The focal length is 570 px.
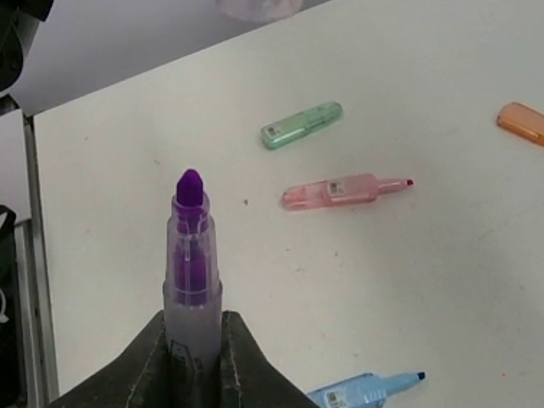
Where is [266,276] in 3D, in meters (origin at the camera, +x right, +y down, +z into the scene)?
(-0.005, 0.063, 0.492)

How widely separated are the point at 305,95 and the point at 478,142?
183 millimetres

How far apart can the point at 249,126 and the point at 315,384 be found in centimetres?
29.2

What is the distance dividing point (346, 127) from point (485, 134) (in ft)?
0.424

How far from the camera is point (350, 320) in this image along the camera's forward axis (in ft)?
1.486

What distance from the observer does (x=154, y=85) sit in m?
0.680

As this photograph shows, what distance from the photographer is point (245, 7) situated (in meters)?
0.080

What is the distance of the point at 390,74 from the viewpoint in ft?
2.032

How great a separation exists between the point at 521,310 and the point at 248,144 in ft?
0.988

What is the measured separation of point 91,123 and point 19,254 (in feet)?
0.611

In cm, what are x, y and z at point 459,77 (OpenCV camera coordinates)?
(18.7, -12.6, 59.8)

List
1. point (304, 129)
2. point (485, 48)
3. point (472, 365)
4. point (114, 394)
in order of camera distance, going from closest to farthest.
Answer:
point (114, 394), point (472, 365), point (304, 129), point (485, 48)

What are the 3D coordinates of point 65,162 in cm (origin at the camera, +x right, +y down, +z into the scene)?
(-23.5, -4.8, 63.0)

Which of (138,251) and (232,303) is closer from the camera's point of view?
(232,303)

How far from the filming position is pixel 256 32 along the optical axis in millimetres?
706

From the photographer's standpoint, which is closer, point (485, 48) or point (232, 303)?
point (232, 303)

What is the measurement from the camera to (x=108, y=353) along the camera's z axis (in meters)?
0.470

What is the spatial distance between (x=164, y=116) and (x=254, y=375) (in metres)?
0.575

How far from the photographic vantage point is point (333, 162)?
21.98 inches

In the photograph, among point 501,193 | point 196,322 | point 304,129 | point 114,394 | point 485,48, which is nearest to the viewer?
point 114,394

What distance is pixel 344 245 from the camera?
498 mm

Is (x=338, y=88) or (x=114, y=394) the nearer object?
(x=114, y=394)

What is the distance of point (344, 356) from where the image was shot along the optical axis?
43.6cm
